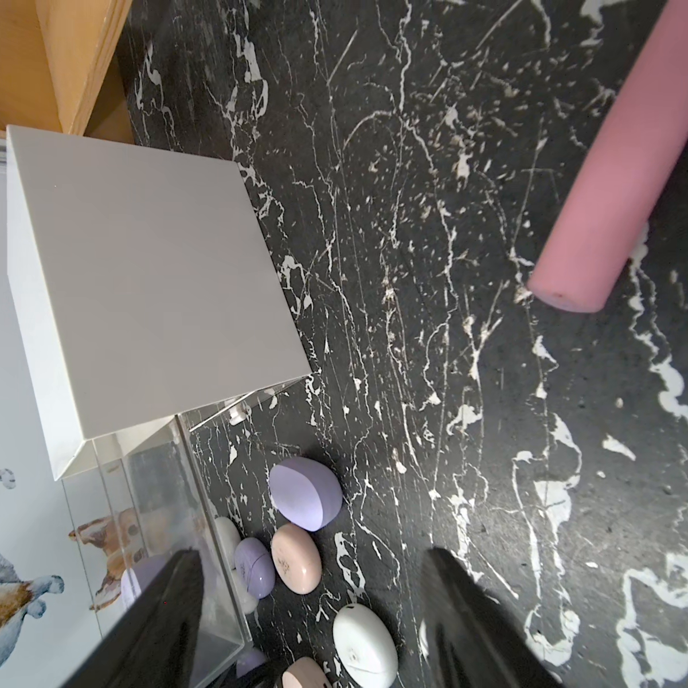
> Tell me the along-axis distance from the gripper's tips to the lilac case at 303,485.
around 13.5 centimeters
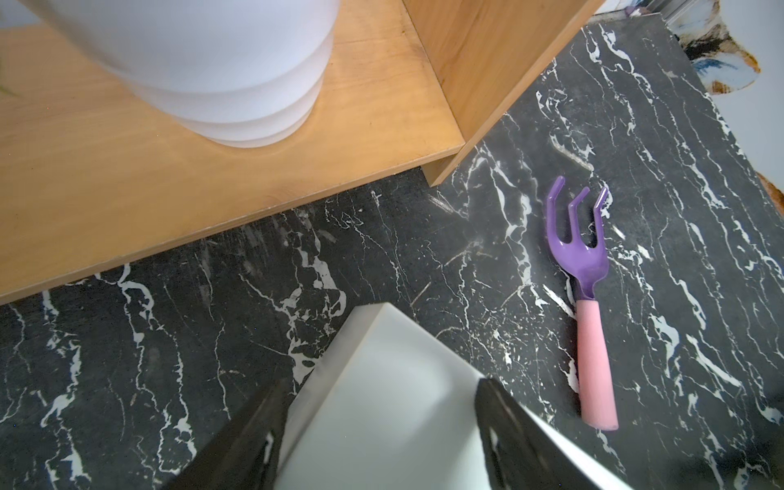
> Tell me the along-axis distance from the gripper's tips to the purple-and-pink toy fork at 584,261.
around 16.6 centimeters
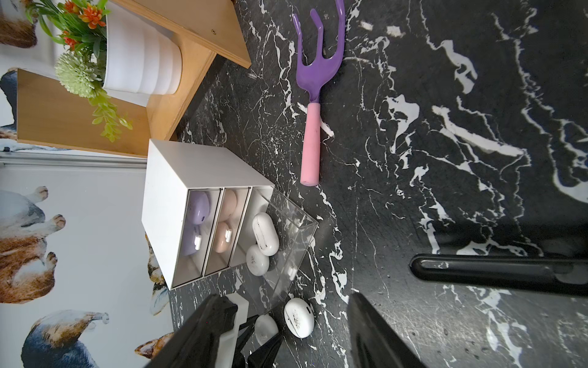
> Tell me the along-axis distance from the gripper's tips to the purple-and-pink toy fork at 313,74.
around 25.3 centimeters
